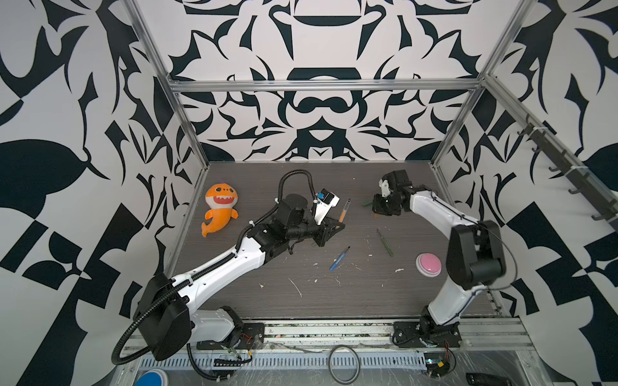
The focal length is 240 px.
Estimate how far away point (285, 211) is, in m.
0.569
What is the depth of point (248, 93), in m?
1.009
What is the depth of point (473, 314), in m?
0.797
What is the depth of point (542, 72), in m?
0.720
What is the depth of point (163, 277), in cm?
43.3
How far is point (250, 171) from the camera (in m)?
1.268
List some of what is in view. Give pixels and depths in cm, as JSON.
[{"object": "orange shark plush toy", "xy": [221, 199], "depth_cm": 98.9}, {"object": "blue pen", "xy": [336, 263], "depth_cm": 90.0}]
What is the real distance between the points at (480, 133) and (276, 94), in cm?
83.1
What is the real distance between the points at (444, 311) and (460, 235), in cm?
22.9
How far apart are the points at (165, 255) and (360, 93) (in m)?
1.015
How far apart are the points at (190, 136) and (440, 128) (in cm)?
116.8
